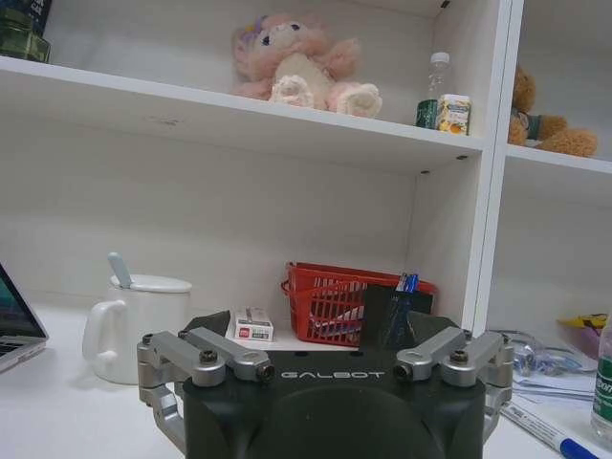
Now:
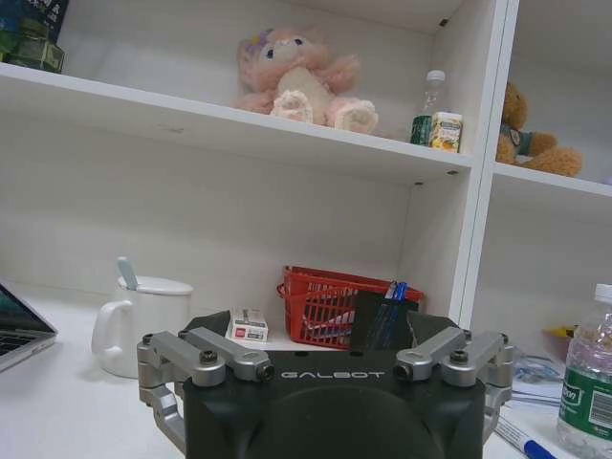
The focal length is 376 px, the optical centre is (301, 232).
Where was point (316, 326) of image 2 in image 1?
[323, 323]
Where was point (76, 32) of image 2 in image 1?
[62, 25]
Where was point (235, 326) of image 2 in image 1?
[239, 326]
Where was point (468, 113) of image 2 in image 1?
[475, 95]
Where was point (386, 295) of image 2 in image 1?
[397, 288]
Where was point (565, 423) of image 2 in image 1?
[601, 417]
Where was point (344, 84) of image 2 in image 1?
[345, 69]
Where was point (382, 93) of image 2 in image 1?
[384, 79]
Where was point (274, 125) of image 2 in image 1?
[274, 111]
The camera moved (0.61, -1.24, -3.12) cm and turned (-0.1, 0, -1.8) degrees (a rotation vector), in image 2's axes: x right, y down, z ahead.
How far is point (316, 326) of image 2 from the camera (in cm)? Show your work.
In image 1: (323, 323)
Lens distortion: small
Without the rotation = (323, 323) rotated by (0.1, 0, 1.8) degrees = (320, 323)
Parallax in x = 320 - 316 = 4 px, too small to triangulate
Depth by eye ~ 62.5 cm
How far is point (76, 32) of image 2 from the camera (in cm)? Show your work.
In image 1: (62, 25)
Lens distortion: small
Without the rotation = (62, 25) rotated by (0.1, 0, 1.8) degrees = (68, 17)
Parallax in y = 17 - 32 = -15 px
Pixels from centre = 17 - 232 = -215 px
Depth = (focal length * move down - pixels from centre * move ahead) / parallax = (376 * (-1.24) - (-215) * (-3.12)) / (-15) = (-466.24 - 670.8) / (-15) = -1137.04 / (-15) = 75.8 cm
